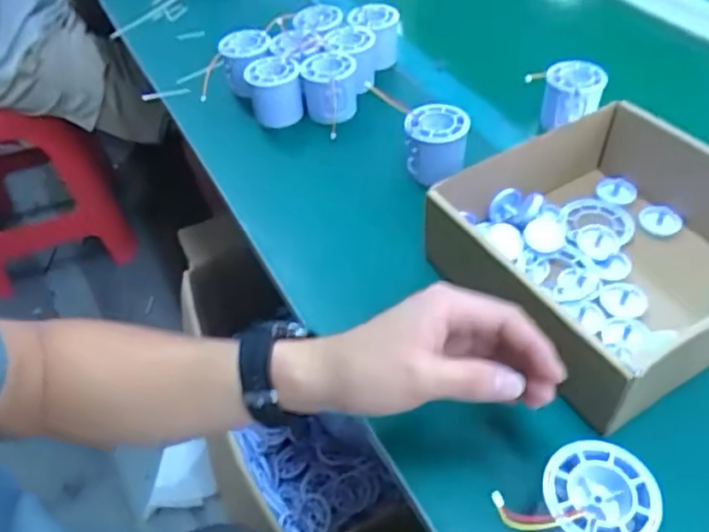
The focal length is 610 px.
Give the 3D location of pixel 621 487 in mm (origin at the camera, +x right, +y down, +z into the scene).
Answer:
(139, 115, 319)

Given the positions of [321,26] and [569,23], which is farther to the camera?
[569,23]

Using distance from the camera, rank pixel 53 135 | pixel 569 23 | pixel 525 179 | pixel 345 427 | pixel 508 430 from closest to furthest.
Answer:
1. pixel 508 430
2. pixel 525 179
3. pixel 345 427
4. pixel 569 23
5. pixel 53 135

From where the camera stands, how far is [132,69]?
1.07m

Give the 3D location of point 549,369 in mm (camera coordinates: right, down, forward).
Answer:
(103, 55, 323)

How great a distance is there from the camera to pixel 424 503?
14.56 inches

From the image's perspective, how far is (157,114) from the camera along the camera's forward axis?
1.18 metres

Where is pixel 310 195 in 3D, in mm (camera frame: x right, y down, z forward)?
(-43, -69, 595)

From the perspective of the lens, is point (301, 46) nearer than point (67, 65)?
Yes

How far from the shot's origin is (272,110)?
2.044ft

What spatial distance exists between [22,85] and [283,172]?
75.8cm

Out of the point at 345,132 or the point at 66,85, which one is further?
the point at 66,85

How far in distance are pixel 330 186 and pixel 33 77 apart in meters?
0.78

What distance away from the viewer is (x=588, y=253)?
0.47m

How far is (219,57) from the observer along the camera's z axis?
0.67 metres

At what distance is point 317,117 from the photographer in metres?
0.63

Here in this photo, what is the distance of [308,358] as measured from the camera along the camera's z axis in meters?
0.35

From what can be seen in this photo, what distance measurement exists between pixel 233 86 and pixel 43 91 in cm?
60.4

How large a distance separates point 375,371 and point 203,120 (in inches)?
16.40

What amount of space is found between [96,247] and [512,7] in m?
1.03

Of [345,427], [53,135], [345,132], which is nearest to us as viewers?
[345,132]

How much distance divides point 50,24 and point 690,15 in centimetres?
106.9

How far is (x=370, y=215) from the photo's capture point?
57.4 centimetres
